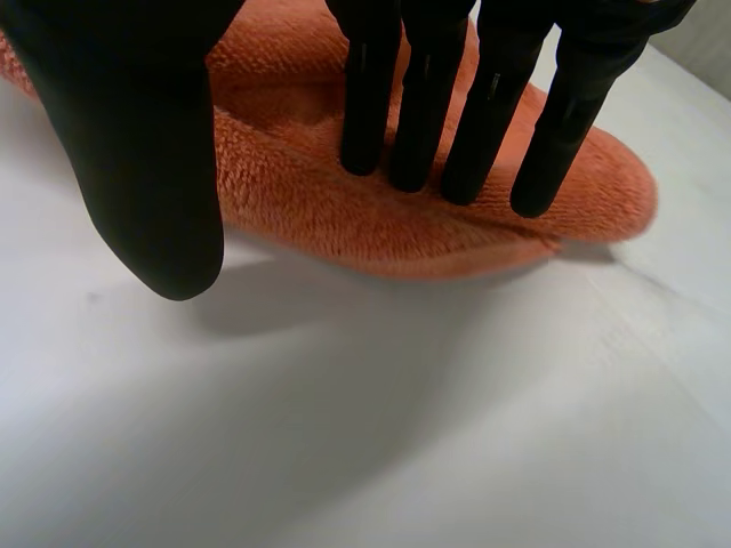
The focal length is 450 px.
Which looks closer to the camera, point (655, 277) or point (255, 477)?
point (255, 477)

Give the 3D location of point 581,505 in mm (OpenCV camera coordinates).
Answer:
(64, 68, 129)

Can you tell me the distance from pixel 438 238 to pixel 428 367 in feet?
0.162

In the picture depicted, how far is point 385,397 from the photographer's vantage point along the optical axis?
13.1 centimetres

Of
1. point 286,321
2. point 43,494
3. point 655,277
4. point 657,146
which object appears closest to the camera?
point 43,494

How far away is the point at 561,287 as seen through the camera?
188mm

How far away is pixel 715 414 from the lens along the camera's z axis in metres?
0.171

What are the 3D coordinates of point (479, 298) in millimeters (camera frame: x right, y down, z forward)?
(43, 10, 166)

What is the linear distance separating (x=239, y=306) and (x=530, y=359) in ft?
0.329

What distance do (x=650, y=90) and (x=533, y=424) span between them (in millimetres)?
440

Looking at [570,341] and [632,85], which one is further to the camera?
[632,85]

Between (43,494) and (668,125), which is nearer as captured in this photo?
(43,494)

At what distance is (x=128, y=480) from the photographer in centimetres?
9.9

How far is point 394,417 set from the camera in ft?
0.417

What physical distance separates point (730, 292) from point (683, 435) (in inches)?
4.62

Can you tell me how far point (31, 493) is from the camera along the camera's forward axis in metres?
0.094

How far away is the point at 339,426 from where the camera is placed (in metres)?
0.121

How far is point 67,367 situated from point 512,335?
0.137 meters

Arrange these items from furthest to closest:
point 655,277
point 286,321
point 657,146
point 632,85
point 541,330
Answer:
point 632,85 → point 657,146 → point 655,277 → point 541,330 → point 286,321

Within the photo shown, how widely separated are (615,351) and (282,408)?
0.433 ft

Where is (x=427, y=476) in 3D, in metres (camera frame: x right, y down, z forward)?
(0.018, 0.055, 0.119)

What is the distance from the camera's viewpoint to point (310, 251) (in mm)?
156

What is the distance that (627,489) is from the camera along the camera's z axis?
13.7cm
